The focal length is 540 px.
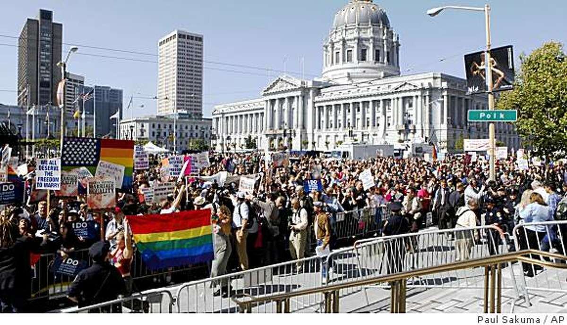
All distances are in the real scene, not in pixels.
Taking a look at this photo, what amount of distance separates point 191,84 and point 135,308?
5077 centimetres

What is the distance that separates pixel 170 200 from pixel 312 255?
10.9 ft

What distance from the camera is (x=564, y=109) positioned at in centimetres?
2222

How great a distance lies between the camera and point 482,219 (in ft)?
39.2

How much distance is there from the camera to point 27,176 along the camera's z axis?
16.3 metres

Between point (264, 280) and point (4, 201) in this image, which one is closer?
point (264, 280)

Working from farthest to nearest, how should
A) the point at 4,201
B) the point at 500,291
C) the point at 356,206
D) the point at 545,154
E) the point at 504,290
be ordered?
the point at 545,154, the point at 356,206, the point at 4,201, the point at 504,290, the point at 500,291

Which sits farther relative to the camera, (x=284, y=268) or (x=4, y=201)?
(x=4, y=201)

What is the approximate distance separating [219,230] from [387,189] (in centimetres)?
817

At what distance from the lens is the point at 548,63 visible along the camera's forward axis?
24.3 meters

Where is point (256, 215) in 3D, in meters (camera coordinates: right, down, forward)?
(-0.52, 1.00, 10.27)

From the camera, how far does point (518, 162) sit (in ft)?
83.3

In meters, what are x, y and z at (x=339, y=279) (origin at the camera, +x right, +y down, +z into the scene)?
(0.85, 1.79, 8.29)

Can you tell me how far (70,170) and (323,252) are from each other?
5520 mm

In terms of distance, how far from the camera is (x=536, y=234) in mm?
9062

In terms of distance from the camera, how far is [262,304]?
5.89m

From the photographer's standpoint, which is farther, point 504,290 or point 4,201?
point 4,201

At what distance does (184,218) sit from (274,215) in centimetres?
244

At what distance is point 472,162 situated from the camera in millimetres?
37938

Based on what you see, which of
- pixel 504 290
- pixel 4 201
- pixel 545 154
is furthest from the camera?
pixel 545 154

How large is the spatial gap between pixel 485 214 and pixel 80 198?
871 cm

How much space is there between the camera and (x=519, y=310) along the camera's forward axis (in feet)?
22.4

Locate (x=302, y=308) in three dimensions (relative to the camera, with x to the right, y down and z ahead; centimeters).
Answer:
(24, 183, 679)
